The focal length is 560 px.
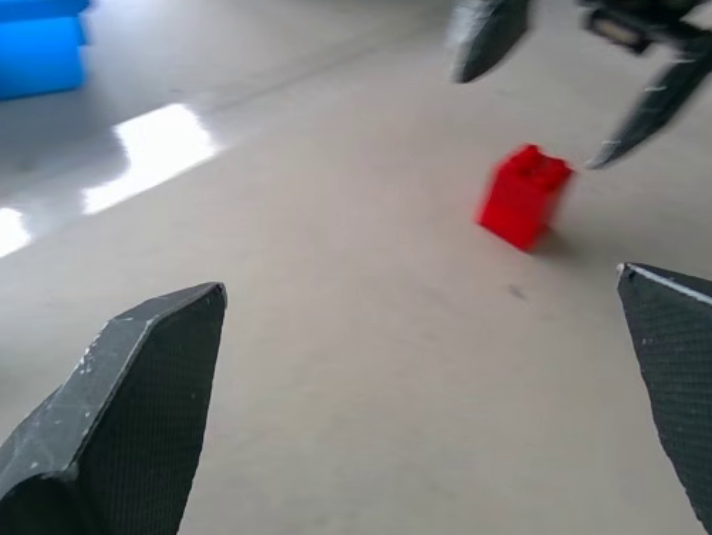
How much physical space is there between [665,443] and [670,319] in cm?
1.9

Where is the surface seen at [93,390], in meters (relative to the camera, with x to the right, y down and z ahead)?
(-0.030, 0.014, 0.065)

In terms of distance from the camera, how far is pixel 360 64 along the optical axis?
1.229ft

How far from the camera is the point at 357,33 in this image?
0.406 meters

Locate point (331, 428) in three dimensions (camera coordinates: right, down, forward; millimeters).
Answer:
(-8, 54, 188)

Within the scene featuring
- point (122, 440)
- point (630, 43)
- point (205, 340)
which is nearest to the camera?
point (122, 440)

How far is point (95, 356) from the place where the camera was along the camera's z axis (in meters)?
0.069

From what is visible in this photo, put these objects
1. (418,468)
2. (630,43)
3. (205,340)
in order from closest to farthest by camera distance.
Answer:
1. (205,340)
2. (418,468)
3. (630,43)

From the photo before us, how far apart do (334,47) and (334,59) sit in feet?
0.054

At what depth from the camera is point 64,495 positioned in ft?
0.191

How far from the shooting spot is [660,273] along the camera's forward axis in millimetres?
87

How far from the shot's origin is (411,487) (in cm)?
17.7

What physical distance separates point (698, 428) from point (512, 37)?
23.2 centimetres

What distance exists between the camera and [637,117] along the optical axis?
232mm

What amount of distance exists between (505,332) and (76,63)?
0.867 ft

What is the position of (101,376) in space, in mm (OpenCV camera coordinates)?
(-30, 13, 66)

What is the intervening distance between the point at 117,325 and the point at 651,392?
0.081m

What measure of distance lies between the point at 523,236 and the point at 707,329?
0.609ft

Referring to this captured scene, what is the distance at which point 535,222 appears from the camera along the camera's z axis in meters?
0.251

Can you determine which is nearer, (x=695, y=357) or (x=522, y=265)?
(x=695, y=357)

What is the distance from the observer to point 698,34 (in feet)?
0.732

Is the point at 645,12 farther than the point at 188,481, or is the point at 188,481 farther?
the point at 645,12

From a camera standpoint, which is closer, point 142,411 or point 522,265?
point 142,411
